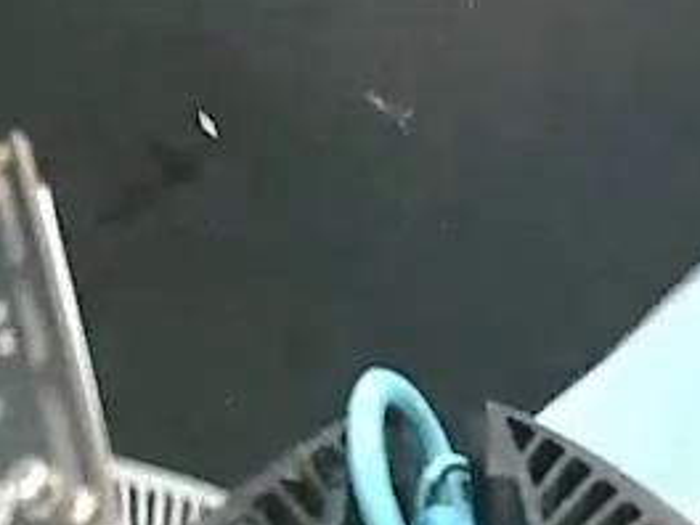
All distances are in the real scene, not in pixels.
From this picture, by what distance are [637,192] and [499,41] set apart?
0.089 meters

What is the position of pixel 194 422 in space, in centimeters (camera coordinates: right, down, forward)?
(-4.3, 4.5, 35.0)

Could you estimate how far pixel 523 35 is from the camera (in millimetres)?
488

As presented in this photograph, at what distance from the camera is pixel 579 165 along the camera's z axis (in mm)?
445

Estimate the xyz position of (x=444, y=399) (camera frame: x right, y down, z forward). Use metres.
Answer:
(0.029, 0.042, 0.368)

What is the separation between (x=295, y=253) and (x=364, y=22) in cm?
12.3

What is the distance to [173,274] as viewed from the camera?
382 millimetres

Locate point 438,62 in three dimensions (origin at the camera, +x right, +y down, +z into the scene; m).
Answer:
(0.034, -0.078, 0.467)

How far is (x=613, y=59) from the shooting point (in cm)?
48.8

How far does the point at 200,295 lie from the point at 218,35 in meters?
0.121

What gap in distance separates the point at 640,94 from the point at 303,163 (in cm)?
14.9

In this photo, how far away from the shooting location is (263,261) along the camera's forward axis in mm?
390

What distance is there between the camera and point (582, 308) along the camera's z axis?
400 millimetres

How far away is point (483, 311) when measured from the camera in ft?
1.288

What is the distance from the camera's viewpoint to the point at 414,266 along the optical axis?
400mm

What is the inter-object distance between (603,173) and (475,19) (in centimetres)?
9.0

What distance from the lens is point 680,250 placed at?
42.5cm

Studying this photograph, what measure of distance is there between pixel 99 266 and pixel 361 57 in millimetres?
139
